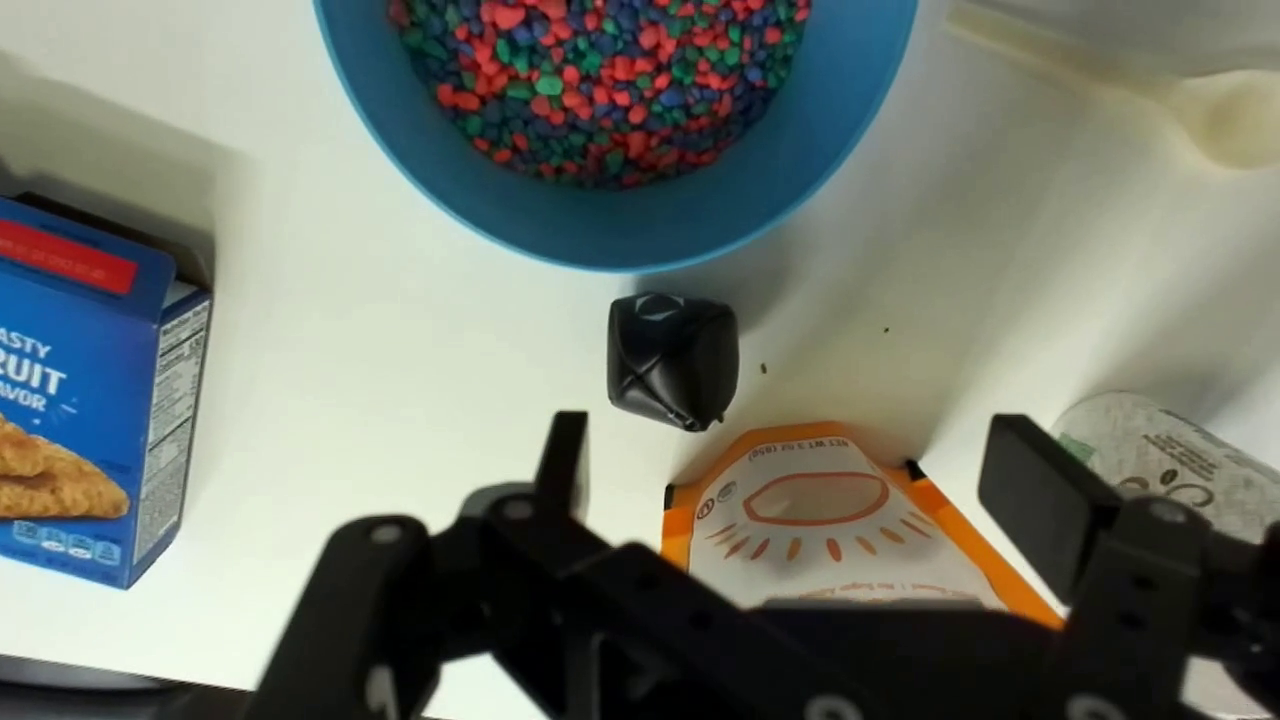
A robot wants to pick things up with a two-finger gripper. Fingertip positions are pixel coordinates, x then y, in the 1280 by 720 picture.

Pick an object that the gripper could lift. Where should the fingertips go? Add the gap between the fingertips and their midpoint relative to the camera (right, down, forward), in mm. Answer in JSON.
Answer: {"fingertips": [[583, 343], [764, 350]], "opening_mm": 76, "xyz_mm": [12, -7, 306]}

